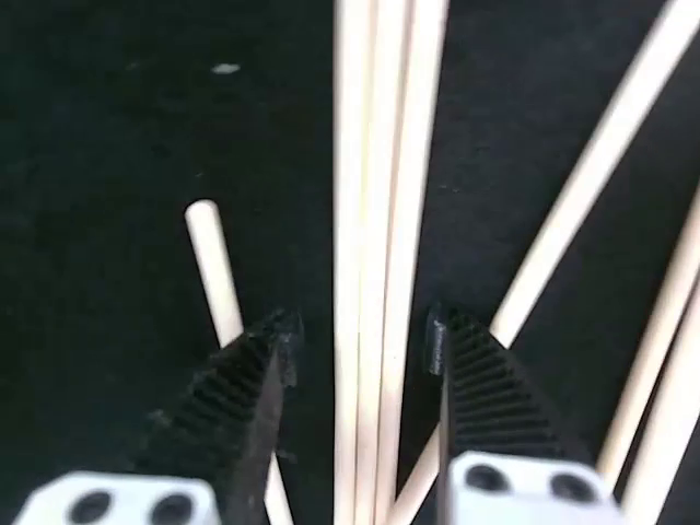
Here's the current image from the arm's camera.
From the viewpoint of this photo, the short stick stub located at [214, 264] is 12 cm away.
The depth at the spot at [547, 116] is 10 cm.
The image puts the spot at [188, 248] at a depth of 11 cm.
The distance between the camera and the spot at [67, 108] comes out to 10 cm.
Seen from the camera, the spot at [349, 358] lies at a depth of 12 cm.
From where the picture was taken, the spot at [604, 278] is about 12 cm away.
